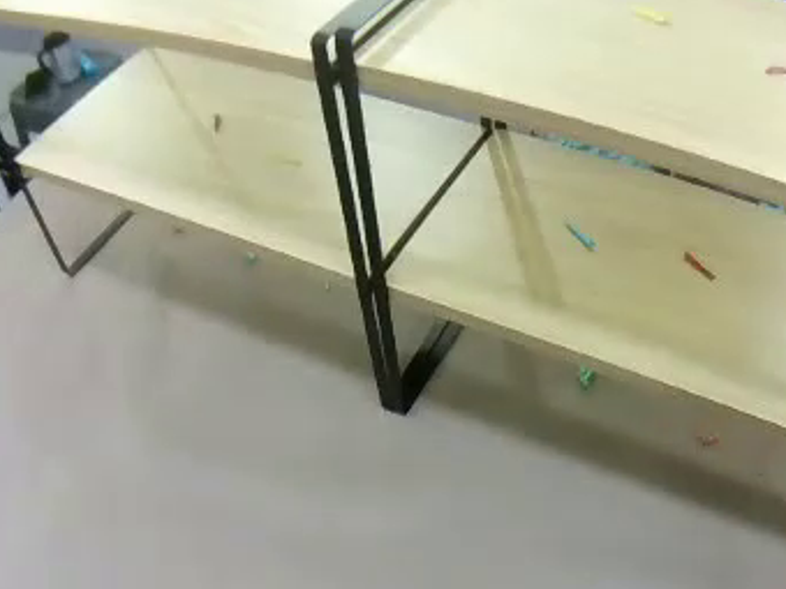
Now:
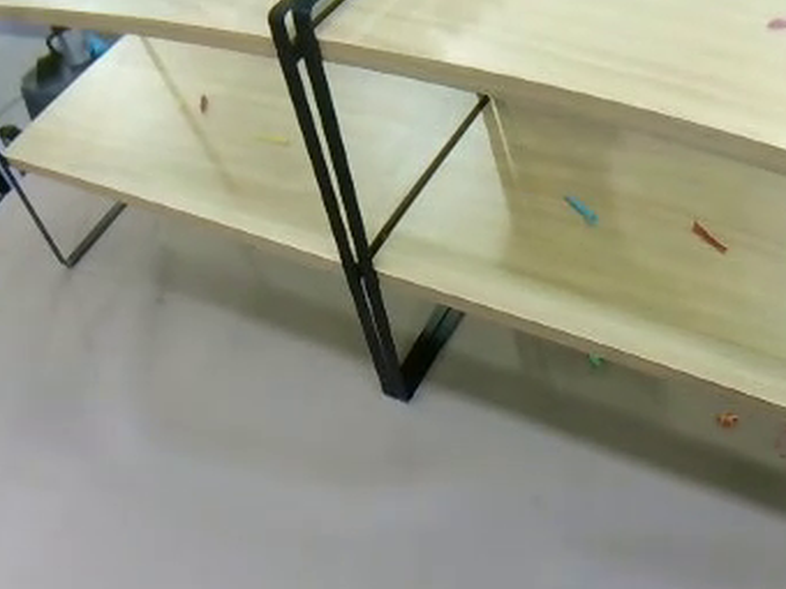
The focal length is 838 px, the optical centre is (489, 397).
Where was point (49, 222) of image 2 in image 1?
[55, 230]
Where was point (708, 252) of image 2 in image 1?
[698, 279]
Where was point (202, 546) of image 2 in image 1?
[202, 548]
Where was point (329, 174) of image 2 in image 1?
[352, 192]
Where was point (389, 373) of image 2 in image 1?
[389, 385]
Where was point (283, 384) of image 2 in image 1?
[283, 395]
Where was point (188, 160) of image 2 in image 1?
[201, 175]
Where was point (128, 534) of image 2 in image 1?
[129, 535]
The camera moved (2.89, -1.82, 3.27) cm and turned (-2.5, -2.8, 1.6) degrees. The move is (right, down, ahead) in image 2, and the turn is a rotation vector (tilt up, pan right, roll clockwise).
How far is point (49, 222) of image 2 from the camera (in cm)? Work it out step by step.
Same point in image 1: (55, 230)
Lens distortion: too large to triangulate
Estimated depth ≈ 83.8 cm
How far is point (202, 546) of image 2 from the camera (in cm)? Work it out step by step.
Same point in image 1: (202, 548)
Lens distortion: too large to triangulate
Estimated depth ≈ 62.7 cm
